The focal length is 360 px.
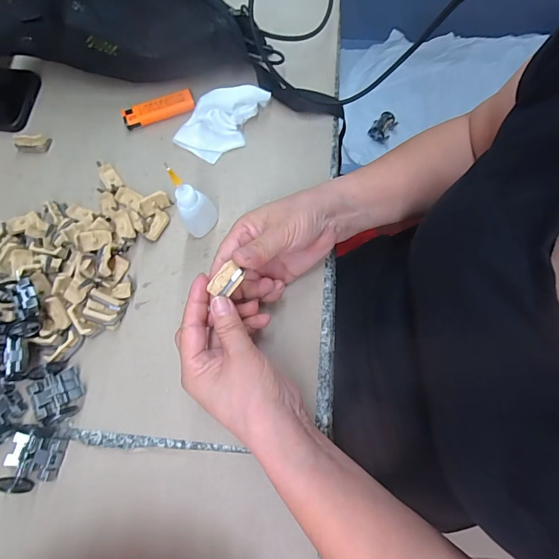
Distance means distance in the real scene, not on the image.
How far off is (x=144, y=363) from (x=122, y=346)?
2.7cm

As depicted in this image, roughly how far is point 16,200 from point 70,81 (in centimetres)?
15.2

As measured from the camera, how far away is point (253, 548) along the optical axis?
0.943ft

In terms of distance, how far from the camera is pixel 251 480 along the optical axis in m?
0.30

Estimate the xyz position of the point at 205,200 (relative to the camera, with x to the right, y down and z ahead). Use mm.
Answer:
(-68, -73, 329)

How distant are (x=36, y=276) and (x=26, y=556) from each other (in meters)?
0.23

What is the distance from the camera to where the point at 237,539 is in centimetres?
28.9

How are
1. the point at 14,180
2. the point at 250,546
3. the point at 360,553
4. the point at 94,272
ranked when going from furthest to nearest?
1. the point at 14,180
2. the point at 94,272
3. the point at 250,546
4. the point at 360,553

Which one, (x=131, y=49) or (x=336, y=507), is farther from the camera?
(x=131, y=49)

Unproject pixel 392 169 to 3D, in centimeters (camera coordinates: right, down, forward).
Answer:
(10.7, -10.4, 33.8)

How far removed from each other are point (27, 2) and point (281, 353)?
43.9 cm

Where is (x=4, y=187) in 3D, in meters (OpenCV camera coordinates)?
(-0.306, -0.102, 0.397)

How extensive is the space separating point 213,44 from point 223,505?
0.43m

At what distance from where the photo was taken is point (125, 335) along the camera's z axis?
0.34m

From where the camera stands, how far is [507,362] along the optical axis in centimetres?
19.3

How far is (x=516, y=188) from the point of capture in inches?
7.75

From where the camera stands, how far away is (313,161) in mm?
383

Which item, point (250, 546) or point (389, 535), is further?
point (250, 546)

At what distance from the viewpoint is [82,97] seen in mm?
411

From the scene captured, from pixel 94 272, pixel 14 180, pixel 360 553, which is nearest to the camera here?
pixel 360 553

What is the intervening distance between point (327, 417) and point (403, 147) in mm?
271

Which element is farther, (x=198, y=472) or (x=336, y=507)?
(x=198, y=472)

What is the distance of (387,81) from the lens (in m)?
0.72
